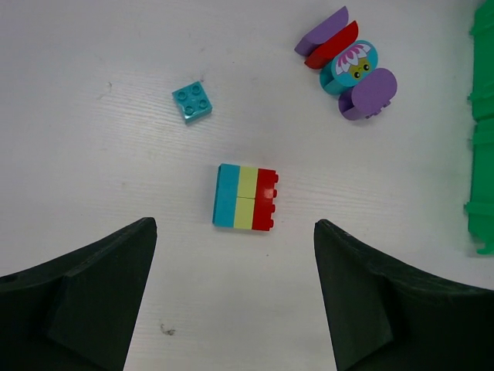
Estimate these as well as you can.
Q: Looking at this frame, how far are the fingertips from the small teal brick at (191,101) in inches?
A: 7.8 inches
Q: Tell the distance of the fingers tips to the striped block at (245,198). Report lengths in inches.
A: 6.2 inches
